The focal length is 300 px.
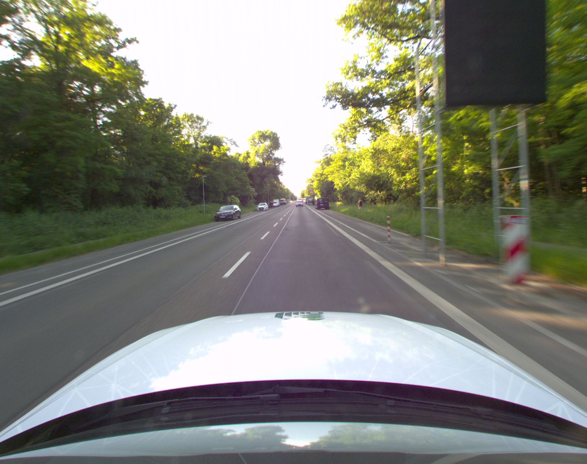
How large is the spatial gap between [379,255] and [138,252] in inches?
319

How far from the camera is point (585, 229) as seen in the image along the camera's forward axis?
952 cm

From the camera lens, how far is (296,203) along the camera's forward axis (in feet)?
241

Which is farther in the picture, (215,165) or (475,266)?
(215,165)

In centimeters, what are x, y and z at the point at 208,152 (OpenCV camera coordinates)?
(-1637, -1521, 5610)

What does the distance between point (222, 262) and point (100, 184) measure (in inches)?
739

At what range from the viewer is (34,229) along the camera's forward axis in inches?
587

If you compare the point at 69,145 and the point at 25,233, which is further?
the point at 69,145

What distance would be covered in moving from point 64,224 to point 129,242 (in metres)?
6.36

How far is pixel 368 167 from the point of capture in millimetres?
37858

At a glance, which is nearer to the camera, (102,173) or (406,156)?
(102,173)

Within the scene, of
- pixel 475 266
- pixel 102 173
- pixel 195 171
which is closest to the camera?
pixel 475 266

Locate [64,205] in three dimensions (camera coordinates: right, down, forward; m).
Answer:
(-14.83, -1.74, 19.26)

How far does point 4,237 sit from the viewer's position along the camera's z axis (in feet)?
42.6

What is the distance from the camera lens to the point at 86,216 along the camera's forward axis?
1897cm

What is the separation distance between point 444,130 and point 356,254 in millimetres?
12108

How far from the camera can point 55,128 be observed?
16.9 meters

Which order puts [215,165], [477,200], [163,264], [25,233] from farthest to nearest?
[215,165] > [477,200] > [25,233] > [163,264]

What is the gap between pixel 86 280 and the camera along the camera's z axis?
662 centimetres

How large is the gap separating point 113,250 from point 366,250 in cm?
957

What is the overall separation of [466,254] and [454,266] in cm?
163

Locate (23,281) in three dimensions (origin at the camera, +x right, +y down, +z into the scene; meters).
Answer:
(-6.21, 1.10, 7.03)

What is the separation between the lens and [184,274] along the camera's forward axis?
673cm
